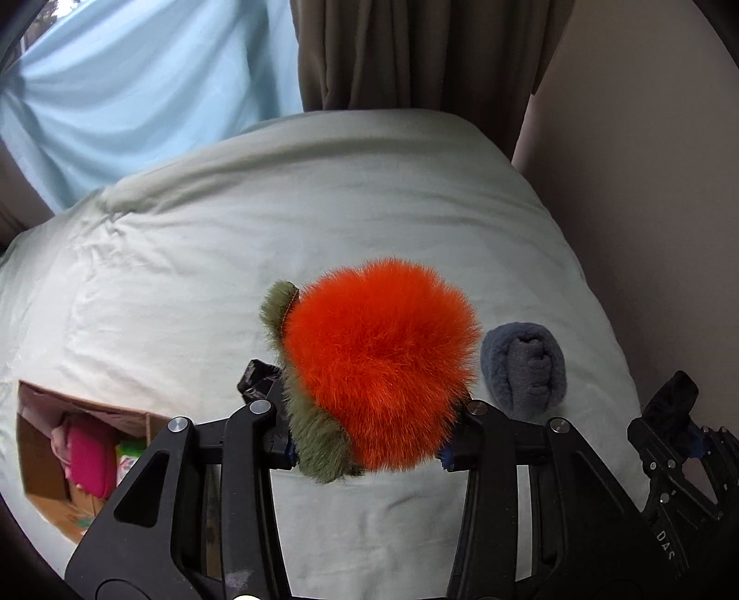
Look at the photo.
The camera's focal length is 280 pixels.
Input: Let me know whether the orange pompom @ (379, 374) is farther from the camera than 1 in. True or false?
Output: True
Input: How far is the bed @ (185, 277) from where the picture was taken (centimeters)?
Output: Depth: 32.1 cm.
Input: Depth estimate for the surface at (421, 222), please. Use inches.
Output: 14.1 in, roughly.
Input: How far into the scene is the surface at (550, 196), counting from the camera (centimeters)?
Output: I'd say 53.5 cm.
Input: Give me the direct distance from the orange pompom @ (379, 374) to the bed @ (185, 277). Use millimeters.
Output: Looks like 356 mm.
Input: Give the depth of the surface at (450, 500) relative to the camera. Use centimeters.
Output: Roughly 19.1 cm from the viewpoint.
